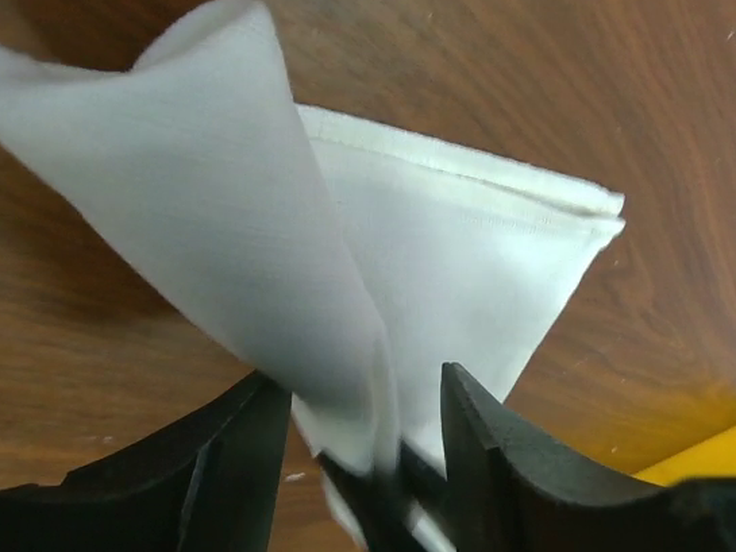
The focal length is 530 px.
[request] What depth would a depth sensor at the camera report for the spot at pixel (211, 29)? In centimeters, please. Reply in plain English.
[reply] The depth is 10.1 cm.
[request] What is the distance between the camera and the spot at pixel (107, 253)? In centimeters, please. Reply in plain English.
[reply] Depth: 12.9 cm.
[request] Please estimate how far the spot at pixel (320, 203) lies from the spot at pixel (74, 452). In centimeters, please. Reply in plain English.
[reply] About 11.0 cm apart.
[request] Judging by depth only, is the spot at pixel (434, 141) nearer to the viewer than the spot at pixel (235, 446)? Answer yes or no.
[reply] No
